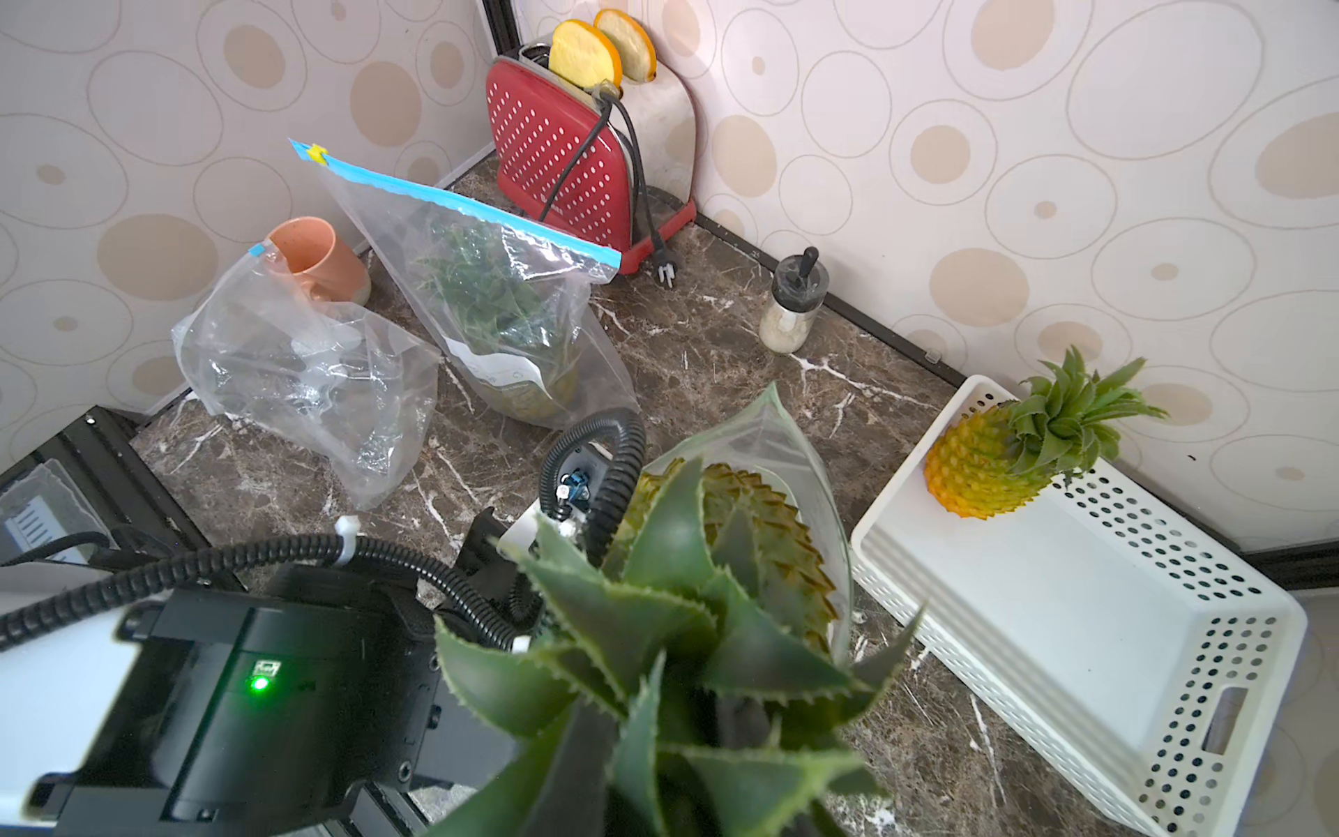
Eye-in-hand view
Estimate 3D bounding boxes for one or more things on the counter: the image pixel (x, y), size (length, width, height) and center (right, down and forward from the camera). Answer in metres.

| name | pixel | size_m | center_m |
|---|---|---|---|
| clear plastic bag | [344, 383] | [0.289, 0.166, 0.140] | [-0.394, -0.039, 0.530] |
| glass jar | [800, 286] | [0.060, 0.054, 0.134] | [0.150, -0.127, 0.580] |

